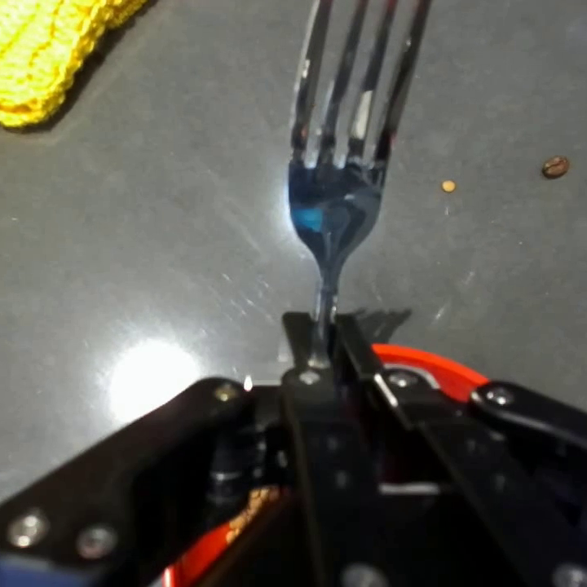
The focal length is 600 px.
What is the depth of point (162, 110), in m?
0.303
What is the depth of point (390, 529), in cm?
7.7
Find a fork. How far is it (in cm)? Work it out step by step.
Location: (333, 186)
Edges: (289, 163), (383, 186)
Size in pixels = sqrt((383 - 289)**2 + (186 - 163)**2) = 97 px
Real size ~ 2.4 cm
Distance = focal length * real size / size in pixels = 600 * 2.4 / 97 = 14.8 cm
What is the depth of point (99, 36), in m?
0.301
